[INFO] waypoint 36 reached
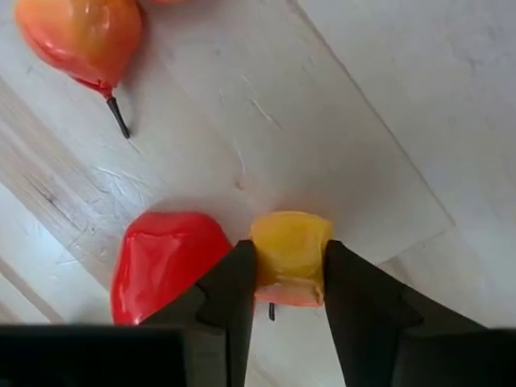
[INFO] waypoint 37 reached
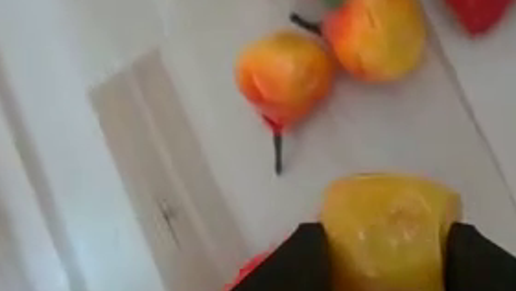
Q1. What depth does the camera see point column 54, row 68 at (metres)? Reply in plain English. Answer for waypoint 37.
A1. That's 0.256 m.

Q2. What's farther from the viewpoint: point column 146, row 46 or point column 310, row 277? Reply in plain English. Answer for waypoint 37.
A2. I'd go with point column 146, row 46.

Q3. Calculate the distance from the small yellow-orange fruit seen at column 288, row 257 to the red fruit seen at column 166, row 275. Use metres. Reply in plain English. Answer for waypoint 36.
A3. Estimated: 0.044 m.

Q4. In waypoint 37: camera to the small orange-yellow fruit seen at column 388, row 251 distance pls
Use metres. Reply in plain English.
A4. Somewhere near 0.097 m.

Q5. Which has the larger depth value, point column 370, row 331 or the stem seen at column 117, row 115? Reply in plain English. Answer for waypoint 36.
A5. The stem seen at column 117, row 115 is farther.

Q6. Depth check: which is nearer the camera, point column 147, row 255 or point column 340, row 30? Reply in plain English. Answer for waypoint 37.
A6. I'd say point column 340, row 30.

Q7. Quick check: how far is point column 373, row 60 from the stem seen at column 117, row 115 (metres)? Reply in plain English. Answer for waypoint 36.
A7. 0.082 m or so.

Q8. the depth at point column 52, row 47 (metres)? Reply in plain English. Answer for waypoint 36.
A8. I'd estimate 0.089 m.

